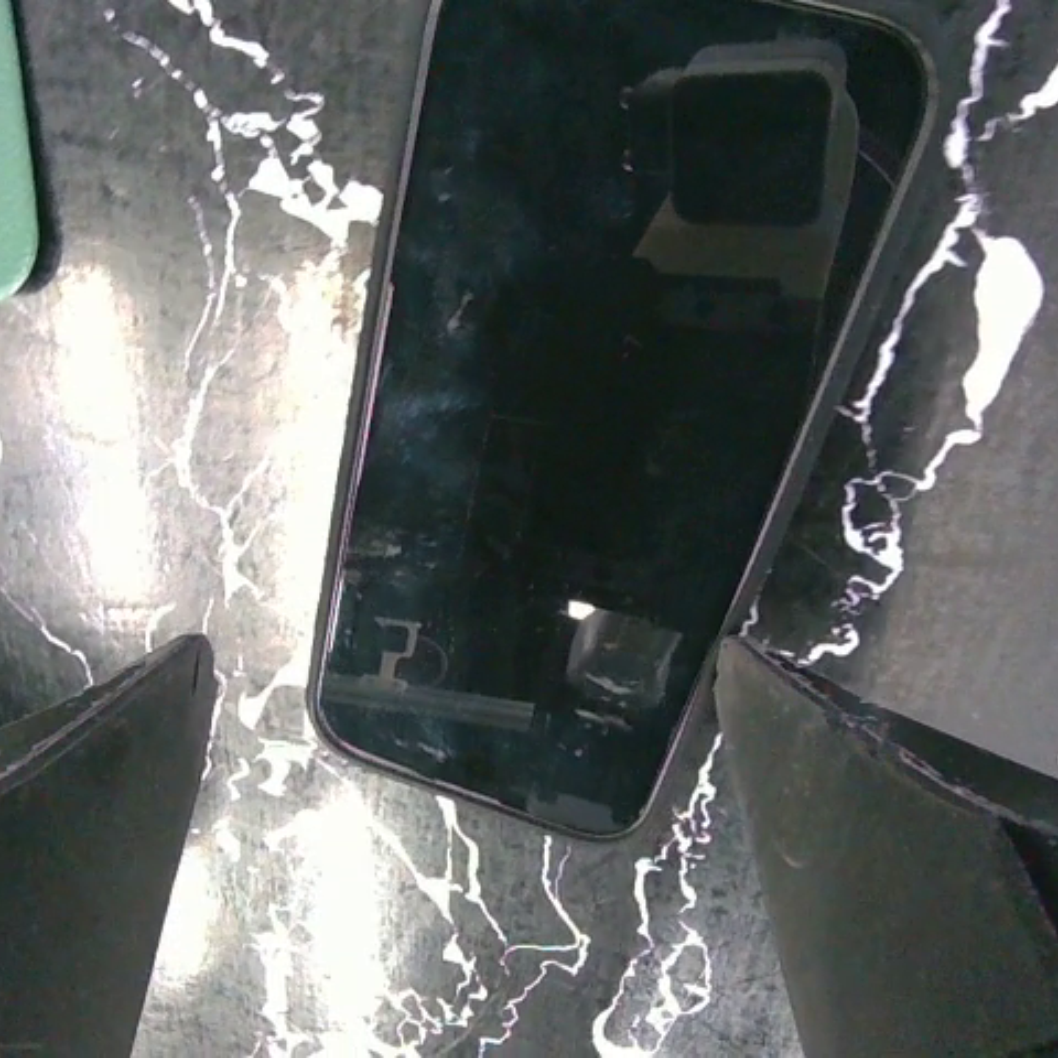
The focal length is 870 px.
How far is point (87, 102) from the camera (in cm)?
15.3
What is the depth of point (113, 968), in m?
0.107
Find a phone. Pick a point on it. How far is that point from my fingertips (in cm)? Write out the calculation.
Where the fingertips would meet: pixel (461, 651), depth ≈ 14.9 cm
Phone: pixel (646, 186), depth ≈ 13.1 cm
Forward = object depth − fingertip depth = 13.1 − 14.9 = -1.8 cm
Right of the fingertips ≈ 2.8 cm
Down from the fingertips ≈ -7.3 cm
Distance = √(forward² + right² + down²) = √((-1.8)² + 2.8² + (-7.3)²) = 8.0 cm
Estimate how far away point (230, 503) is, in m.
0.178
